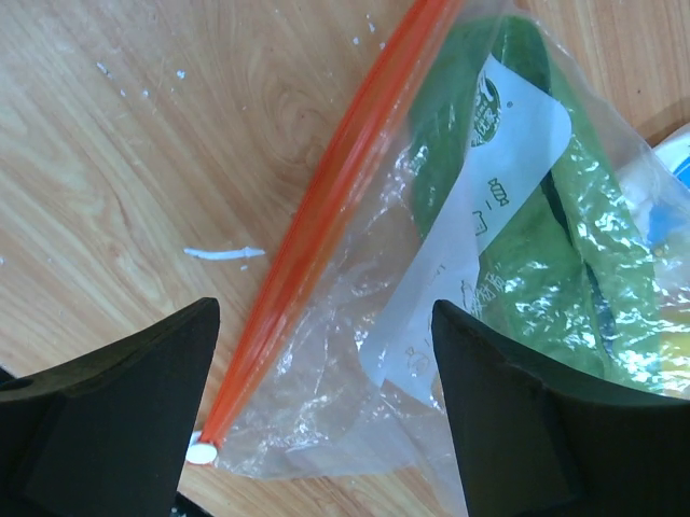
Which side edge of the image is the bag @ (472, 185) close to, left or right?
right
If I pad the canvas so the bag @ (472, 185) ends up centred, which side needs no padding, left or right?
left
